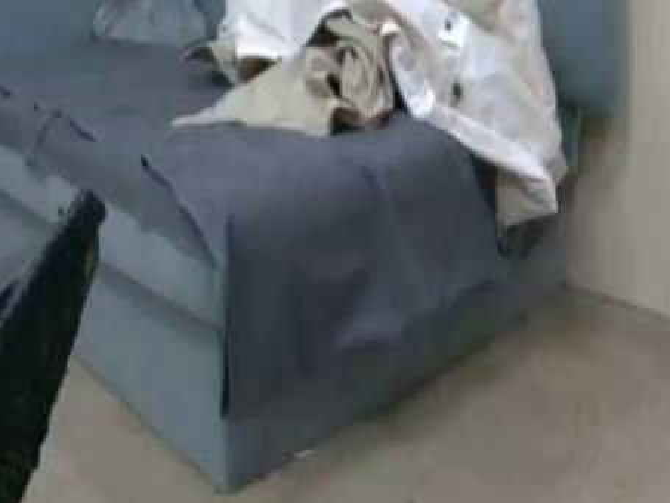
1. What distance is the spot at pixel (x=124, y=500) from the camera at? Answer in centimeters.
85.8 cm
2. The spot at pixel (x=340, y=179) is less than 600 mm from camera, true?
no
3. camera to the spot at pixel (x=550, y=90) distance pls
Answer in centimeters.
101.6 cm
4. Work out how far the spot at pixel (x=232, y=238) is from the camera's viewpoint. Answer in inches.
29.3 in
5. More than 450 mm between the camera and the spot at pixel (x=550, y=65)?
yes
